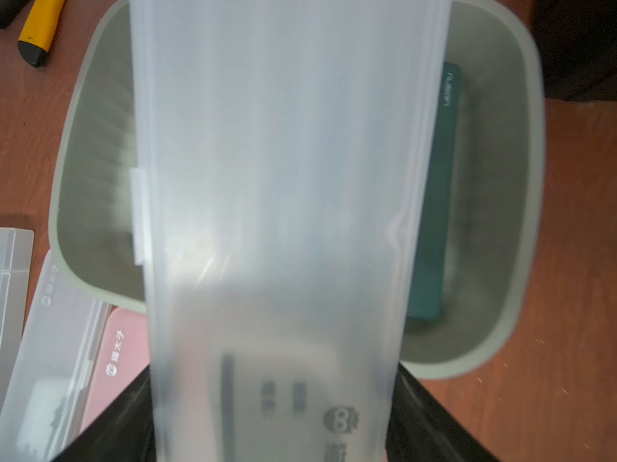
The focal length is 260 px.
Question: How far from the camera would you say the frosted translucent pencil case seen at (275, 200) is?
A. 0.43 metres
B. 0.13 metres
C. 0.07 metres
D. 0.24 metres
Answer: C

Question: How much more remote from the camera is the point at (562, 397) than the point at (374, 31)?
A. 0.17 metres
B. 0.27 metres
Answer: A

Question: Please report the distance between the lens and the point at (565, 45).
A. 1.93 metres
B. 0.21 metres
C. 0.45 metres
D. 0.93 metres
Answer: B

Question: distance camera the point at (269, 34)
A. 0.07 metres
B. 0.10 metres
Answer: A

